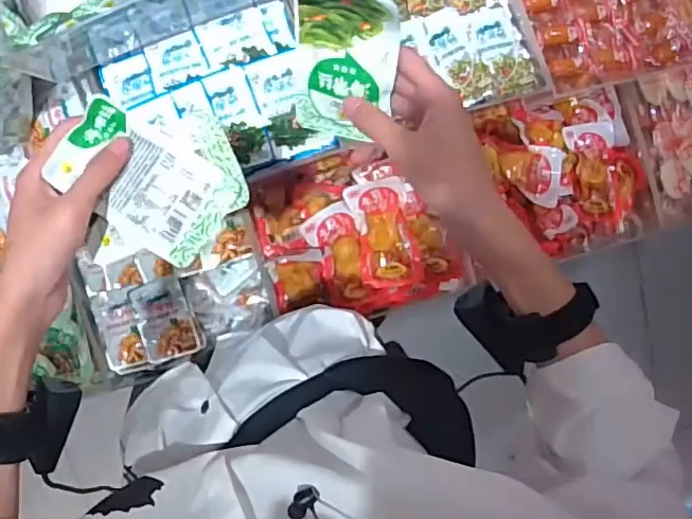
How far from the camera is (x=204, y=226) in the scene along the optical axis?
436mm

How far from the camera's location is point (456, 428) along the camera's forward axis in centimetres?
55.3

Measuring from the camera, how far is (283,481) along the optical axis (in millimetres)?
391

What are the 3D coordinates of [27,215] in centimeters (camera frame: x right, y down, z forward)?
(-20.3, -3.2, 38.3)

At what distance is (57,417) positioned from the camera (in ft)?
1.362

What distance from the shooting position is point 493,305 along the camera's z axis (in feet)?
1.504

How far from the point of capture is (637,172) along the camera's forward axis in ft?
2.805

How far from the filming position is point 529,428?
18.36 inches

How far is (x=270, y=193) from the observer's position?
0.859 meters

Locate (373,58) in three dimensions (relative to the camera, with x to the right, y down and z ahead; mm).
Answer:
(24, -136, 432)

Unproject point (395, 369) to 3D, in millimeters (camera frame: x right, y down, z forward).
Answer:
(46, 96, 577)

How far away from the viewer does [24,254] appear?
368 mm
